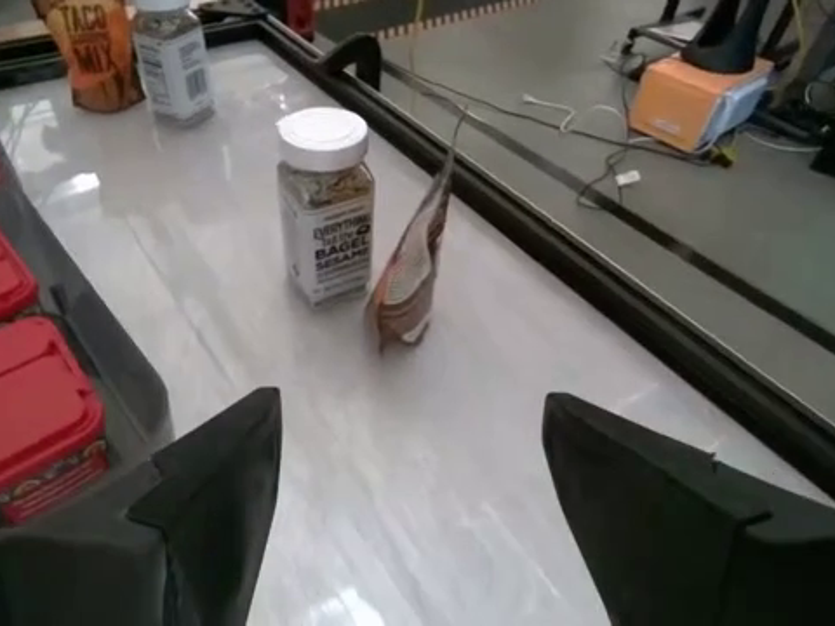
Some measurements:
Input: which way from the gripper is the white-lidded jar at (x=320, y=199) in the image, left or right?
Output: left
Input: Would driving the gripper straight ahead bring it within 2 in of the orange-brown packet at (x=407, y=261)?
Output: yes
